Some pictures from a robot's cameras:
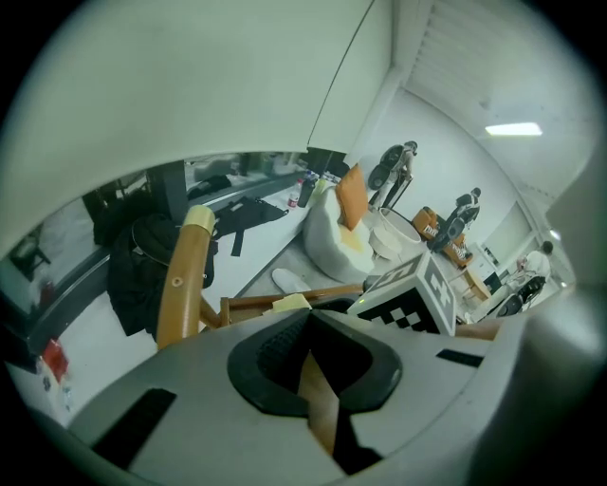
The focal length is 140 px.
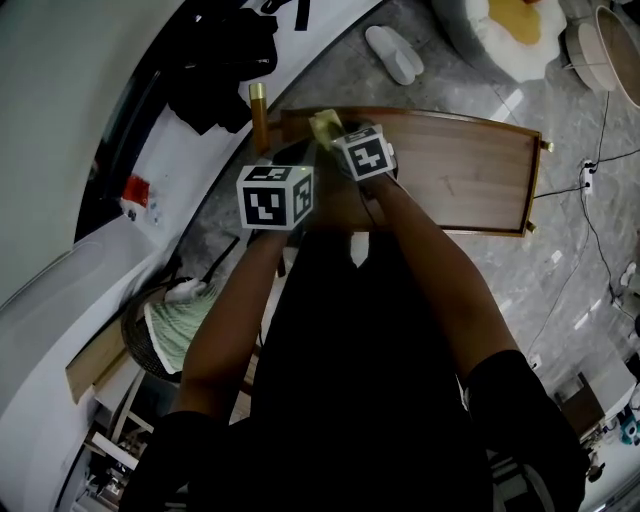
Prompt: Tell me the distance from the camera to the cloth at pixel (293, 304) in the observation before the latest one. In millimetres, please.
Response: 211

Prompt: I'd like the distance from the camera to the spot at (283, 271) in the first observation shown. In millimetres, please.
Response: 1004

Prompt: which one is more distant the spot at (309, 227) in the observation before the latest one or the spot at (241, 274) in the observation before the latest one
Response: spot at (309, 227) in the observation before the latest one

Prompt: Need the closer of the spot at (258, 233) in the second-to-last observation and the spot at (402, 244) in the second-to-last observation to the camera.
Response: spot at (258, 233) in the second-to-last observation

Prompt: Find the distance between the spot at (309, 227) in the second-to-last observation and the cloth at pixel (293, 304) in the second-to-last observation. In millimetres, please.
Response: 910

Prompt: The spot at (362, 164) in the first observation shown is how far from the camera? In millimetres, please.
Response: 2931

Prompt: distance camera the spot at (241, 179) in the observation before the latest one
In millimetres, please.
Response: 1038

